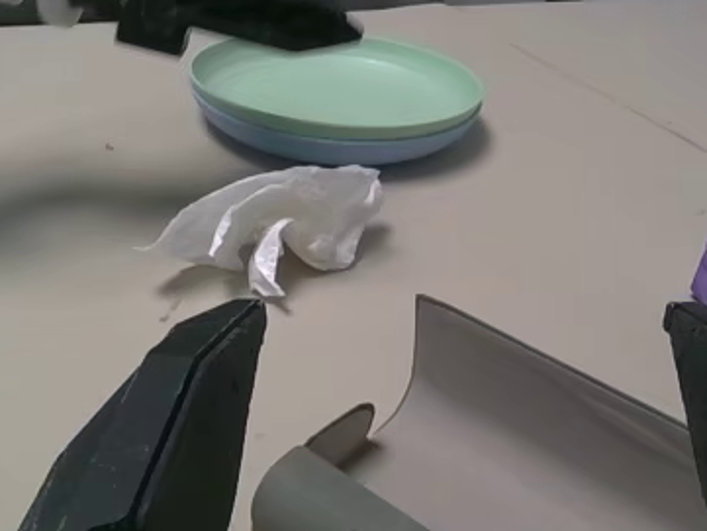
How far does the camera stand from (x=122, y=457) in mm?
84

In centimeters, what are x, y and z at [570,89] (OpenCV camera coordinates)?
(17.8, -14.4, 62.1)

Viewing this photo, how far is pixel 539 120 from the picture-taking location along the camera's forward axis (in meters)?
0.557

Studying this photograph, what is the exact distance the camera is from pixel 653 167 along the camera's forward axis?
1.654 ft

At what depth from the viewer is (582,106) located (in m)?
0.591

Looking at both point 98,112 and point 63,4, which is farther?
point 98,112

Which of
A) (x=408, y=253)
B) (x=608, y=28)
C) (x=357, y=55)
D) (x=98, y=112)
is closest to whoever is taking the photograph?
(x=408, y=253)

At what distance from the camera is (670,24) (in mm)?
850

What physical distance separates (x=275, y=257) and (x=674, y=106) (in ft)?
1.389

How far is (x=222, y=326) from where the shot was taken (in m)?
0.109

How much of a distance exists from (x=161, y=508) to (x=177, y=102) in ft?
1.507

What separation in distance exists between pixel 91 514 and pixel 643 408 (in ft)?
0.619

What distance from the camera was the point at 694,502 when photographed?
0.232 metres

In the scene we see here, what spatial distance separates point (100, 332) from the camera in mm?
312

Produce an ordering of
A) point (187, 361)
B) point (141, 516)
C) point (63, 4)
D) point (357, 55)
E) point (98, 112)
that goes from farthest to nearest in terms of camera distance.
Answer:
point (357, 55), point (98, 112), point (63, 4), point (187, 361), point (141, 516)

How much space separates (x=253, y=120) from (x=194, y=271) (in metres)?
0.122

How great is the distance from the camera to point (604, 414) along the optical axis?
23.8 cm

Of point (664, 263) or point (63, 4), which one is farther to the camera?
point (664, 263)

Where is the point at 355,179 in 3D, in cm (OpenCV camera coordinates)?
(0.1, -4.0, 35.9)

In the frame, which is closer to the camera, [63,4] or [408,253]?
[63,4]

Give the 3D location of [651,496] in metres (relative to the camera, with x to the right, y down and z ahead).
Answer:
(0.095, 0.074, 0.243)

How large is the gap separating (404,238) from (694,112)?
0.338m

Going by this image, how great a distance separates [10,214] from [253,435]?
18.7 cm
